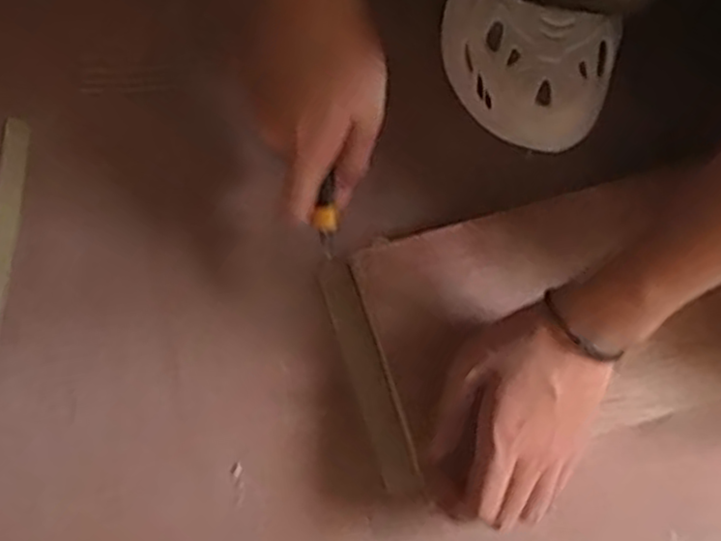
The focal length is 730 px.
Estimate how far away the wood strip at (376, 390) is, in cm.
47.0
